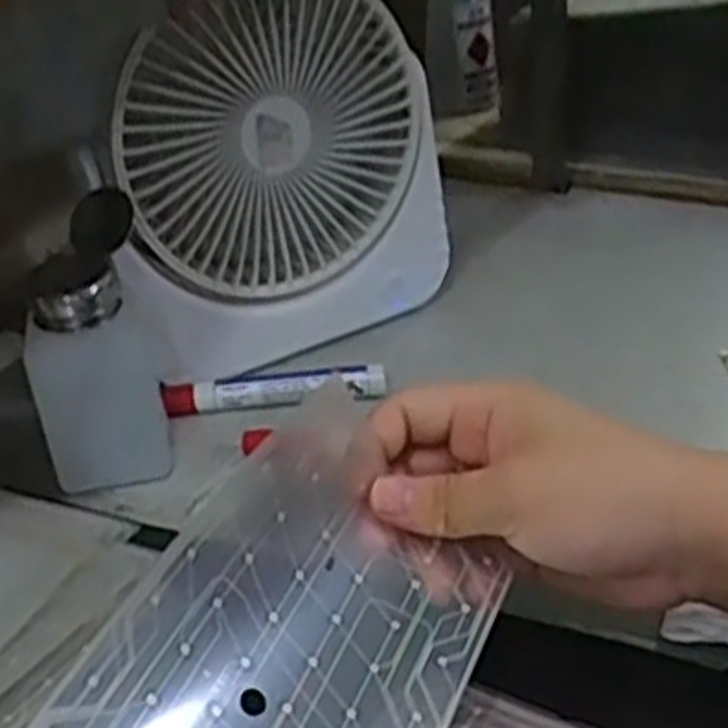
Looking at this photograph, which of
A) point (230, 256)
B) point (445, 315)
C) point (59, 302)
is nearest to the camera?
point (59, 302)

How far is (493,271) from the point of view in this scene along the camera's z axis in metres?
0.699

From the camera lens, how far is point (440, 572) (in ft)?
1.305

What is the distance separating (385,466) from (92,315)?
17.7 centimetres

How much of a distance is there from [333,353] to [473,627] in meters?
0.268

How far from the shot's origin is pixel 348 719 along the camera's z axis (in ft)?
1.151

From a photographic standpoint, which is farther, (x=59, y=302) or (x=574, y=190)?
(x=574, y=190)

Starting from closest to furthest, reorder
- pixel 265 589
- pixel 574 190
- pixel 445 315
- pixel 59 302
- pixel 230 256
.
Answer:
pixel 265 589 < pixel 59 302 < pixel 230 256 < pixel 445 315 < pixel 574 190

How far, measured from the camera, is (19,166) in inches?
28.31

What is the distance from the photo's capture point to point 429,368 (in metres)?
0.667

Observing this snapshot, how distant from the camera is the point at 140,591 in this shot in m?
0.336

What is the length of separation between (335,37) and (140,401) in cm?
20.2

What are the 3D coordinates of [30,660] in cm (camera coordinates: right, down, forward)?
(-11.7, 10.4, 39.3)

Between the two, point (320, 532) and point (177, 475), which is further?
point (177, 475)

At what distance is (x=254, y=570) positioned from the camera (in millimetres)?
364

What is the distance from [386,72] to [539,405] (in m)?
0.266

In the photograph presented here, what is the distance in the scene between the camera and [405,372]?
2.144ft

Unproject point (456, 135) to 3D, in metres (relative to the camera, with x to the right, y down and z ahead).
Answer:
(0.078, -0.189, 0.948)

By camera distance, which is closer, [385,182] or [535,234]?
[385,182]

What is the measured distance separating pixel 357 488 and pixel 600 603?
0.102 meters

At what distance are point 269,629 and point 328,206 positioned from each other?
300mm

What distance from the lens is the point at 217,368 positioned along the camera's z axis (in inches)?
23.33

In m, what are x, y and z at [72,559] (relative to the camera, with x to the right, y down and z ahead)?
(-0.112, 0.075, 0.432)
